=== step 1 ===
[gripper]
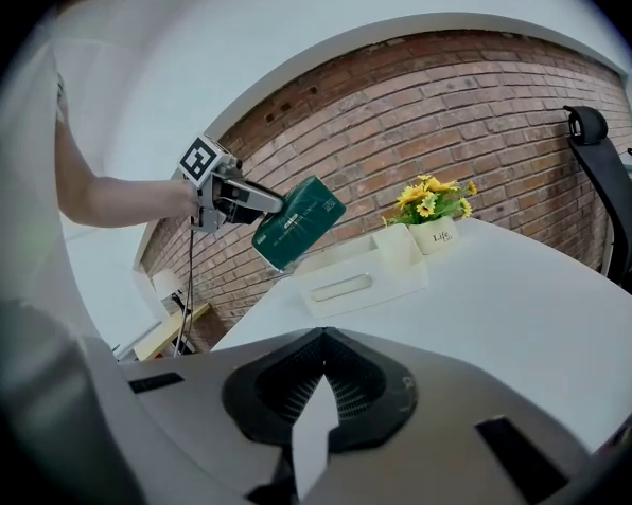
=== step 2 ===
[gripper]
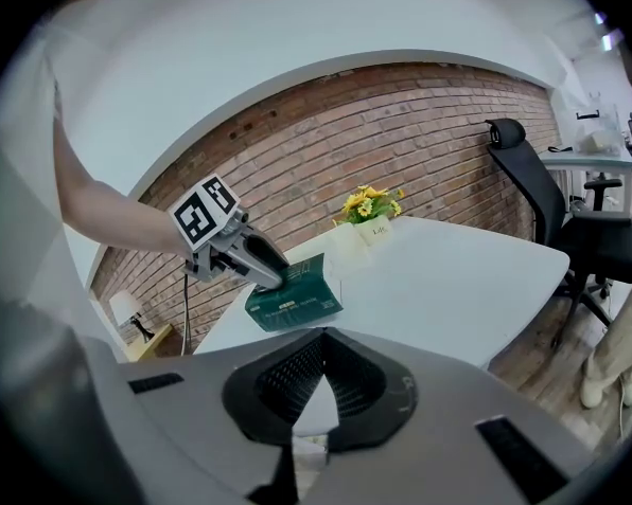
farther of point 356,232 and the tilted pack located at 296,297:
Point 356,232.
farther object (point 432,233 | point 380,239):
Point 380,239.
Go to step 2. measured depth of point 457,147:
535 mm.
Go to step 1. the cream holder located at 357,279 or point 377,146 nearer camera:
The cream holder located at 357,279.
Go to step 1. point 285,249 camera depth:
262 mm.
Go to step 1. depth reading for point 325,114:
453 mm.
